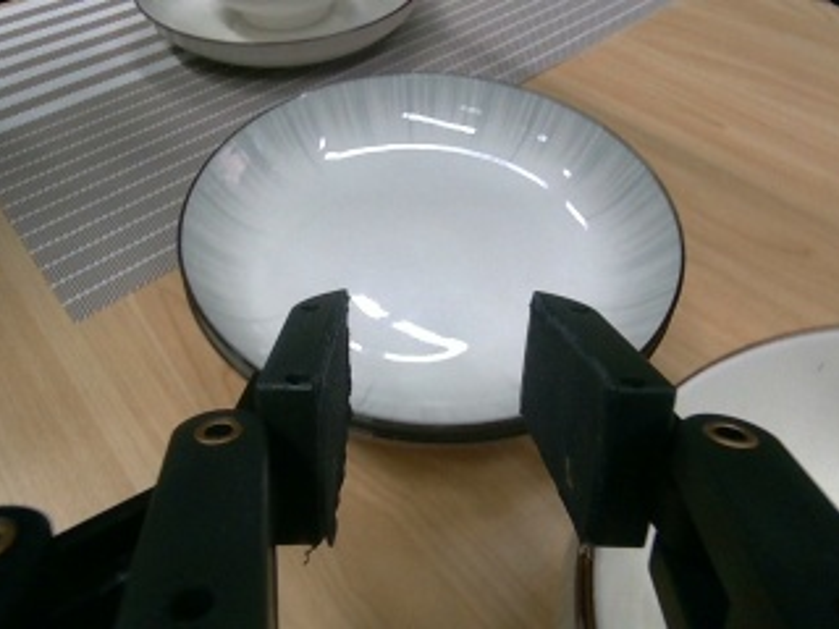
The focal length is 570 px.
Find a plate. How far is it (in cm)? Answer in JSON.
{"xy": [423, 190], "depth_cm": 25.2}
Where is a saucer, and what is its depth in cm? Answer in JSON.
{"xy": [203, 40], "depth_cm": 30.2}
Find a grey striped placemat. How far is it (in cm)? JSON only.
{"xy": [90, 114], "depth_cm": 31.4}
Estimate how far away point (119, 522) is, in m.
0.066
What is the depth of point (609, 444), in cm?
7.3
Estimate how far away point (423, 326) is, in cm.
21.3
